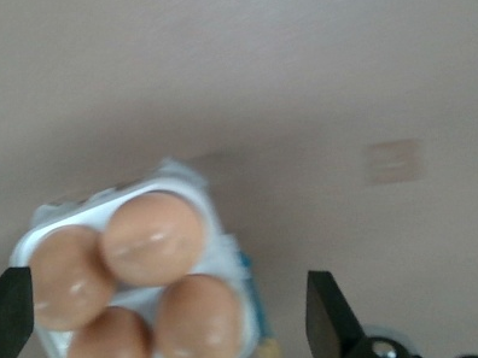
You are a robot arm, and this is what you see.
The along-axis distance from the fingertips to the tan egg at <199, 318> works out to 33mm.
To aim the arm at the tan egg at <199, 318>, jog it 9mm to the right and 34mm down.
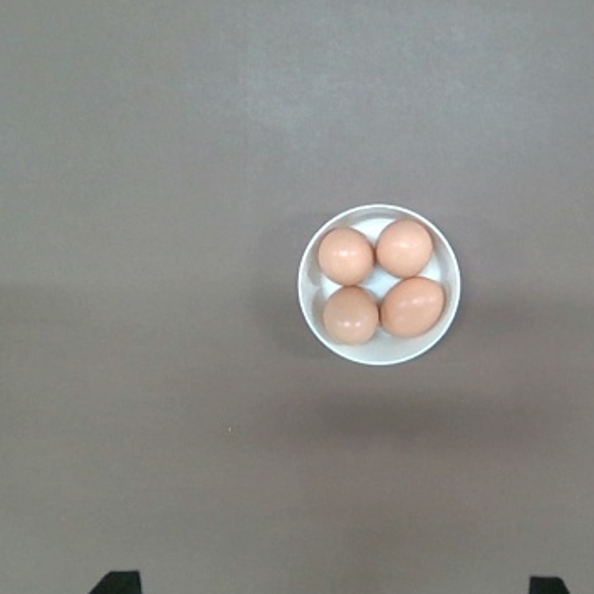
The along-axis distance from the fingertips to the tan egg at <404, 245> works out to 320mm.
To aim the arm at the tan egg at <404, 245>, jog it 28mm to the right and 99mm up.
